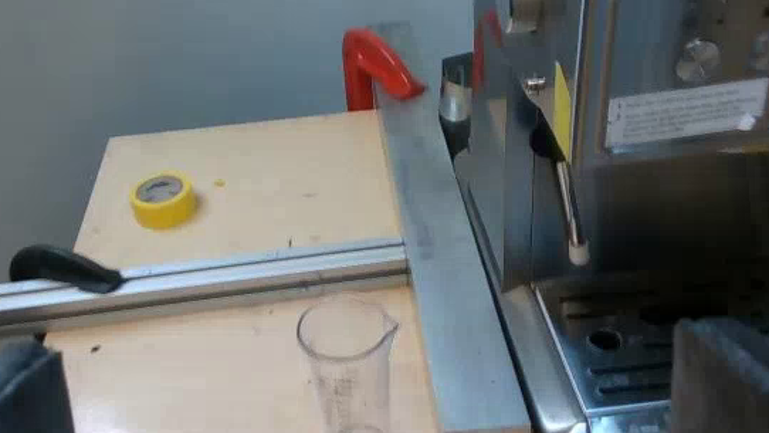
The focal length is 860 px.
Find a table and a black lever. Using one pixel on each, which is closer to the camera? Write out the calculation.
Table: pixel (243, 179), depth ≈ 79.1 cm
Black lever: pixel (58, 264), depth ≈ 64.9 cm
Depths: 64.9 < 79.1
Closer to the camera: black lever
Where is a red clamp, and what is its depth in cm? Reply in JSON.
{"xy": [378, 66], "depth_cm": 81.1}
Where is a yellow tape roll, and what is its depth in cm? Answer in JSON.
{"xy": [165, 198], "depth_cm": 74.9}
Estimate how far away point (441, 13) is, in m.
1.087
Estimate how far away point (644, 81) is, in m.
0.365
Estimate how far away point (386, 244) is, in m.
0.659
